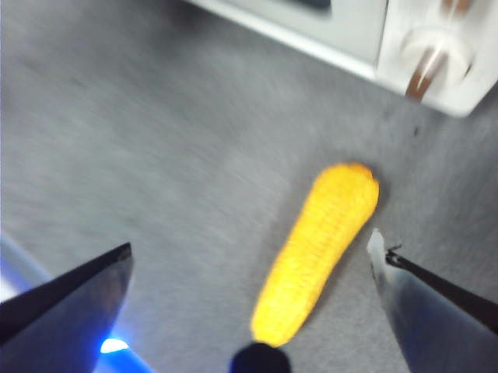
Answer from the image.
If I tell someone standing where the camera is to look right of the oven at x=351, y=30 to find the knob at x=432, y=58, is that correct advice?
yes

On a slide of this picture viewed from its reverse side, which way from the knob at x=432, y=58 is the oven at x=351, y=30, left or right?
right

